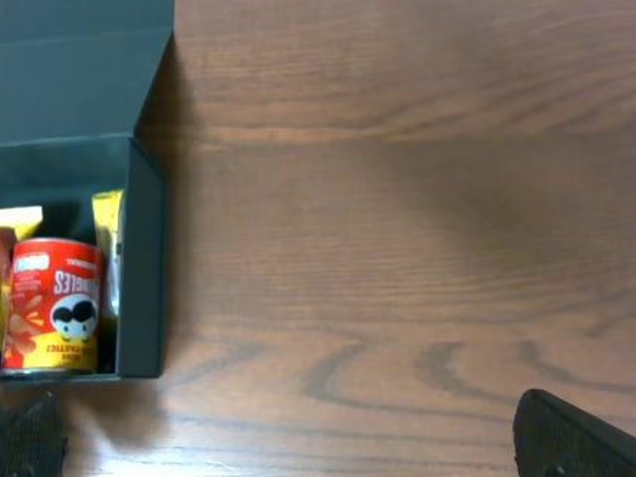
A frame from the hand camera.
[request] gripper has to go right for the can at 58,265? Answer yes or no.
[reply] no
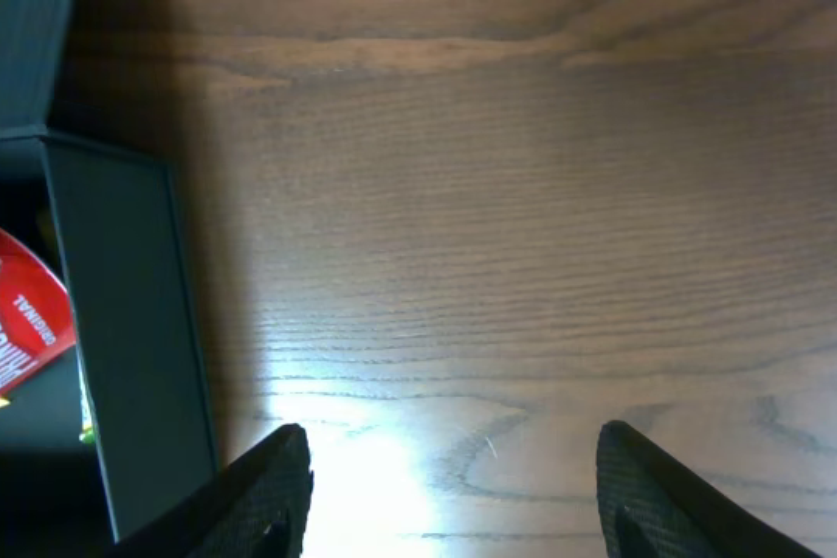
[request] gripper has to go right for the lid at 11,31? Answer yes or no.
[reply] no
